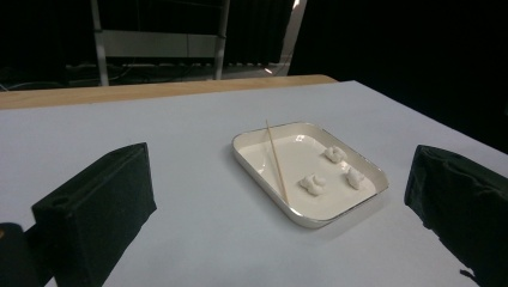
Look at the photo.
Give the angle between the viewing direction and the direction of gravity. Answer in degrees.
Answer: 57
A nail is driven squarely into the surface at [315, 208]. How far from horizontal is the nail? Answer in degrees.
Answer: 89
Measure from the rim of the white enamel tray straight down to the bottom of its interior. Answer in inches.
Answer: 0.6
